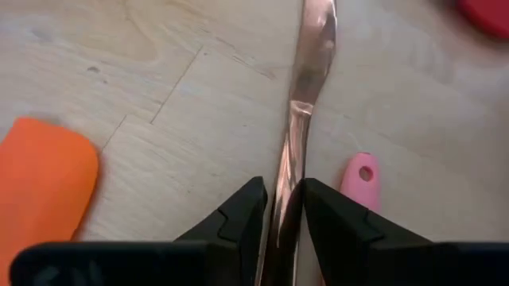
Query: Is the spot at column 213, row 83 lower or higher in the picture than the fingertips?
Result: higher
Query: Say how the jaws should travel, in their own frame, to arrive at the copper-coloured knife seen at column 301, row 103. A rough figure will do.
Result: right by 1 centimetre, up by 3 centimetres, forward by 1 centimetre
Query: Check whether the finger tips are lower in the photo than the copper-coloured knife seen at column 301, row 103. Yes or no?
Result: yes
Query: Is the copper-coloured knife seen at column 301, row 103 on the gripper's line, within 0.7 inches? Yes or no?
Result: no
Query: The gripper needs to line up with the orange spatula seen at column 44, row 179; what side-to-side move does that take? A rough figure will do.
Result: left by 8 centimetres
